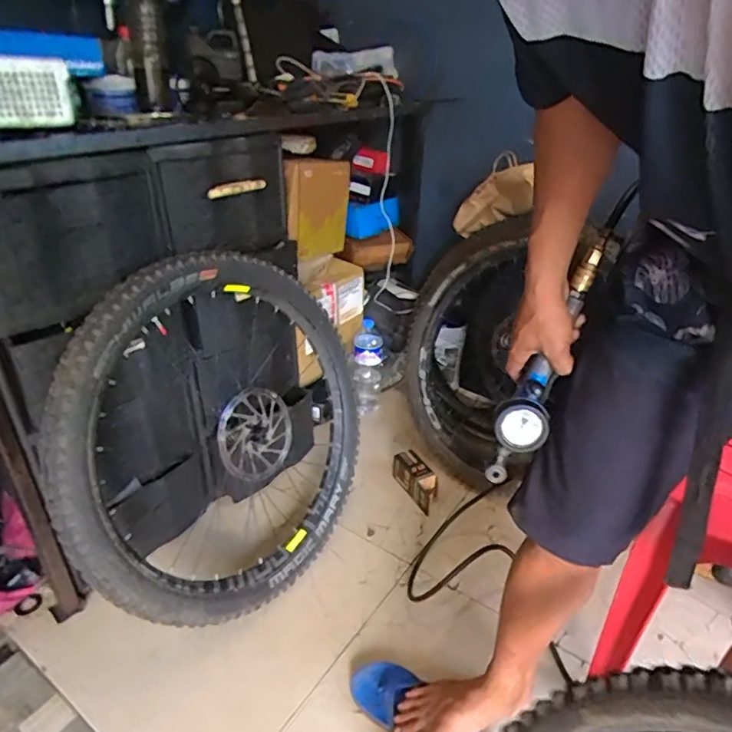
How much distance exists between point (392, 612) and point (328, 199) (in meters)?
1.001

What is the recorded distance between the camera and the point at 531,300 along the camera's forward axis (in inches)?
23.30

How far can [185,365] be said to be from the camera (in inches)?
42.52

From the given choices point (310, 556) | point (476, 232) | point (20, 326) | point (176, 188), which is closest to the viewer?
point (20, 326)

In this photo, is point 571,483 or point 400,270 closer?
point 571,483

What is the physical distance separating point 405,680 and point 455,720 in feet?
0.378

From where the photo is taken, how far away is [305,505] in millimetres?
1340

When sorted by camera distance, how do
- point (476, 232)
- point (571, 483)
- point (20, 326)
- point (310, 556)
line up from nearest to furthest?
point (571, 483), point (20, 326), point (310, 556), point (476, 232)

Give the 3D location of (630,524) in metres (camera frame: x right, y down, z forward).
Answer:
(0.308, 0.185, 0.625)

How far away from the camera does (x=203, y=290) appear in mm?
1002

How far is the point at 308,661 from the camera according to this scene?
39.14 inches

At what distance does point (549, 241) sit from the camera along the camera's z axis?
21.80 inches

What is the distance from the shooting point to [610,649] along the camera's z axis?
0.866 m

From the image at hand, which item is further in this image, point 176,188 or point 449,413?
point 449,413

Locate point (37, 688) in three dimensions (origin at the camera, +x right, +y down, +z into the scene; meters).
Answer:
(-0.575, 0.566, 0.940)

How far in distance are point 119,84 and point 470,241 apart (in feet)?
3.119

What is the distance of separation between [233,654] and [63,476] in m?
0.482

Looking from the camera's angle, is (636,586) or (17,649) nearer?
(636,586)

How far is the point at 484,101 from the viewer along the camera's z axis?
5.324 feet

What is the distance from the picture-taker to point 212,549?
3.809 feet

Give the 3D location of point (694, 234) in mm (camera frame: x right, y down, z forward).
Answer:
(207, -83, 337)

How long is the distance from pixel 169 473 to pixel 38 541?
26.1 centimetres

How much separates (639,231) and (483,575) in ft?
2.782
